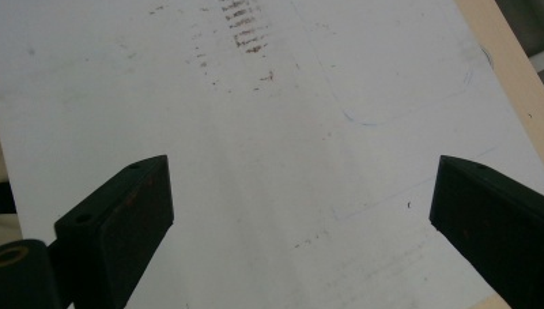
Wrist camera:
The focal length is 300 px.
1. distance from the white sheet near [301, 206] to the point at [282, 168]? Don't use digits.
four centimetres
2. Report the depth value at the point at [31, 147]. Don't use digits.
twenty-five centimetres
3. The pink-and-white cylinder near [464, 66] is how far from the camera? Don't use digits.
no pink-and-white cylinder visible
